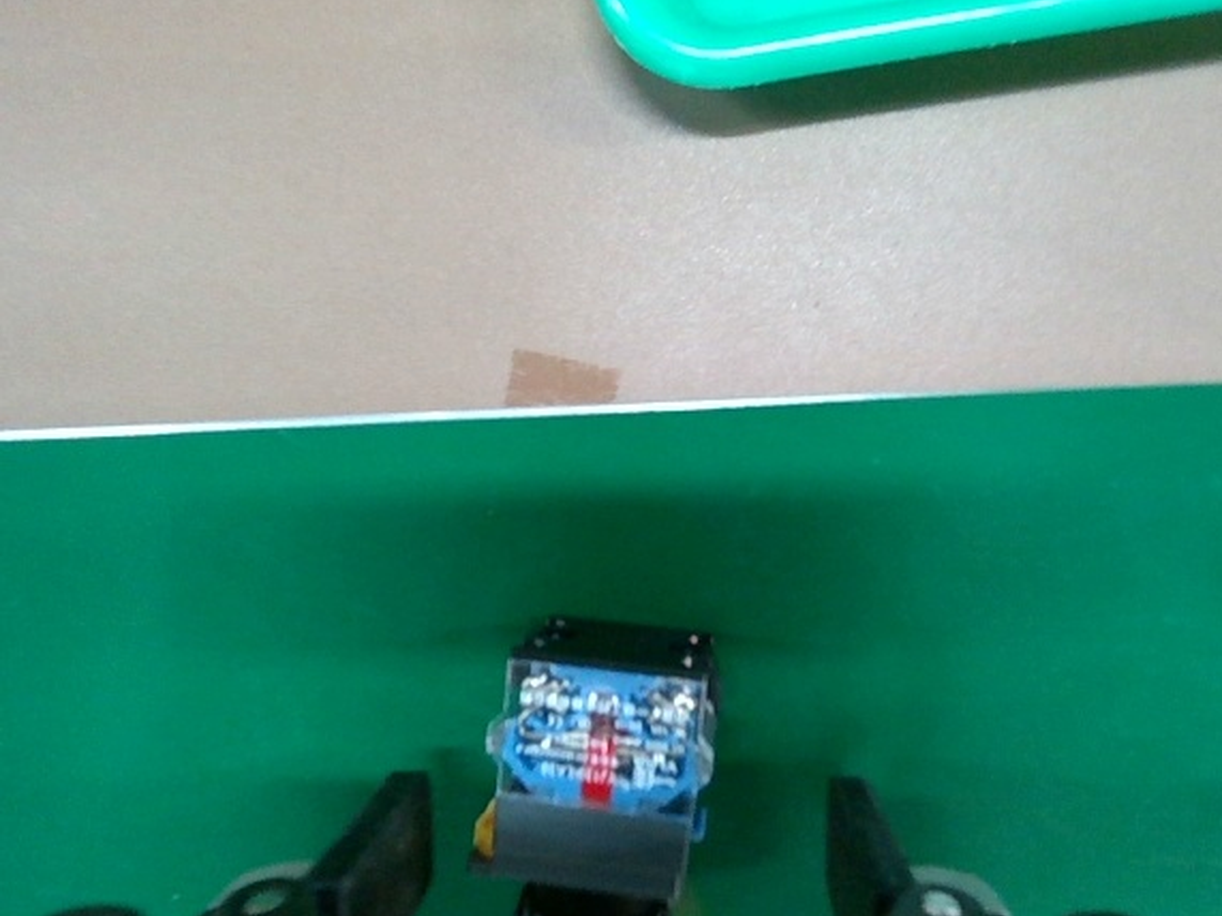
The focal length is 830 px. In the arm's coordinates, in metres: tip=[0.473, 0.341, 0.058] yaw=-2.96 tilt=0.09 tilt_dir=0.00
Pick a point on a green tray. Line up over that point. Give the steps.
Green tray: at (707, 39)
Going straight down, the gripper lands at: (635, 809)
Offset right in the image ≈ 0.013 m
Offset up in the image ≈ 0.163 m
Image right, in the arm's axes = (cos(yaw), sin(yaw)) = (cos(-2.96), sin(-2.96)) = (-0.984, -0.181)
Image up, in the arm's axes = (-sin(yaw), cos(yaw)) = (0.181, -0.984)
Move = offset right × image right + offset up × image up = 0.013 × (-0.984, -0.181) + 0.163 × (0.181, -0.984) = (0.017, -0.163) m
New position = tip + move = (0.473, 0.341) + (0.017, -0.163) = (0.490, 0.178) m
Length of the move = √(0.017² + (-0.163)²) = 0.164 m
Already lined up (within 0.02 m)? 0.164 ≥ 0.02, so no
